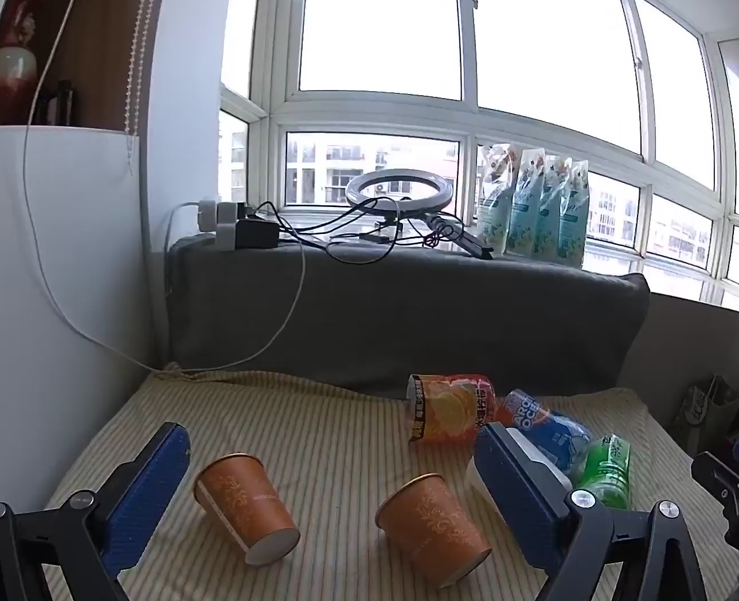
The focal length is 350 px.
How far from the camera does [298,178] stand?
120.9 cm

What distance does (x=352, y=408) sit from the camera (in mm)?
448

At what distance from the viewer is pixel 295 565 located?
0.22 meters

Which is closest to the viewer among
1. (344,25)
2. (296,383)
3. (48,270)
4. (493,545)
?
(493,545)

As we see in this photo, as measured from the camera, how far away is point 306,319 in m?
0.50

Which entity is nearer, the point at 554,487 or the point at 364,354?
the point at 554,487

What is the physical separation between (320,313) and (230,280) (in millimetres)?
141

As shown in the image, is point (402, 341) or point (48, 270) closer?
point (48, 270)

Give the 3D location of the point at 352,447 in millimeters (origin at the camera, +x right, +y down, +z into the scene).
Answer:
(-17, 167, 379)

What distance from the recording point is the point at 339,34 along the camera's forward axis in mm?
1015

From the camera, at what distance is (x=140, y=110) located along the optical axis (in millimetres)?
406

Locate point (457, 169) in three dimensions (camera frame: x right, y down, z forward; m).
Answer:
(0.325, -0.476, 1.199)

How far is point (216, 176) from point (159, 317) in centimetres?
36.9

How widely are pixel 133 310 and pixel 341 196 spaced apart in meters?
0.91

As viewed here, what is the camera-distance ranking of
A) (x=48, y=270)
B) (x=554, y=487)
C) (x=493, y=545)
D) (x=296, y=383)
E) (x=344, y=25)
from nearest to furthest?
(x=554, y=487)
(x=493, y=545)
(x=48, y=270)
(x=296, y=383)
(x=344, y=25)

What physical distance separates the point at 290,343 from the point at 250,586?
0.35m

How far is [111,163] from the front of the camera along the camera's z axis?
370mm

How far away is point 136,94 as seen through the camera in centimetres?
38.2

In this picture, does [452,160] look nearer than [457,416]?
No

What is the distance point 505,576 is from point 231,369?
0.47m

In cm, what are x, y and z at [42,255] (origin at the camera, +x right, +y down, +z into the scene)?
(-36.1, -6.0, 26.6)

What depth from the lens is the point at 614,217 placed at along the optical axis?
122.5cm

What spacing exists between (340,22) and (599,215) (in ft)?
4.13
